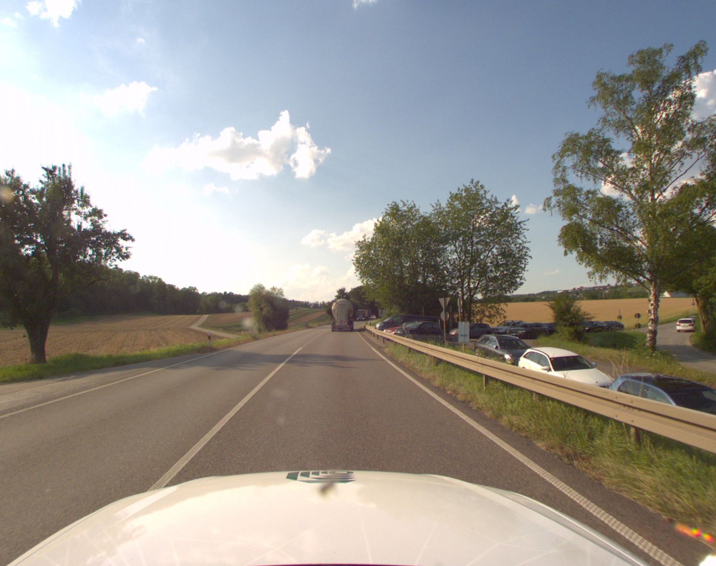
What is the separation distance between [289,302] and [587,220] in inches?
2096

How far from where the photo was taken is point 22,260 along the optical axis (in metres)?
20.7

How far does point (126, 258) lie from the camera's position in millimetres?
20443

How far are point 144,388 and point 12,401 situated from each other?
257 centimetres

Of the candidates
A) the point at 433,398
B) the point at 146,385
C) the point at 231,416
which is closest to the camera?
the point at 231,416

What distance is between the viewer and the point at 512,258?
42409mm

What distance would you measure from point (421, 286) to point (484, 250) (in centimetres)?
732

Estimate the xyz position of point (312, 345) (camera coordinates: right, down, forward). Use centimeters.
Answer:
(-271, 359, 2333)

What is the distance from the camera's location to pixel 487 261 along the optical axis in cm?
4247

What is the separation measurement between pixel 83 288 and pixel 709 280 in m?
43.7

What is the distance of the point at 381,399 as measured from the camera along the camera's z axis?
7604mm

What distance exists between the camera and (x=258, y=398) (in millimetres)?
7572

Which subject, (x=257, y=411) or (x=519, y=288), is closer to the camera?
(x=257, y=411)

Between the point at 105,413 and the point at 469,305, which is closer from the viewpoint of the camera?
the point at 105,413

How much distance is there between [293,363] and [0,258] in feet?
50.1

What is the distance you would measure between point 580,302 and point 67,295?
3696 cm

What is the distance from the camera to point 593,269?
2277 centimetres

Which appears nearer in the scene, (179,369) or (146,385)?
(146,385)

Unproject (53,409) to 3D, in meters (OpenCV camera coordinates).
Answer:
(-5.39, 2.21, 6.57)

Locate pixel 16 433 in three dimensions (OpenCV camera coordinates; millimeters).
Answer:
(-4797, 2069, 5135)

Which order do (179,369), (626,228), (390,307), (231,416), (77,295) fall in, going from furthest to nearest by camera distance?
(390,307) → (626,228) → (77,295) → (179,369) → (231,416)

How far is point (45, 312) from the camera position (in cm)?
2141

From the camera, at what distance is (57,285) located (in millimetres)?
22105
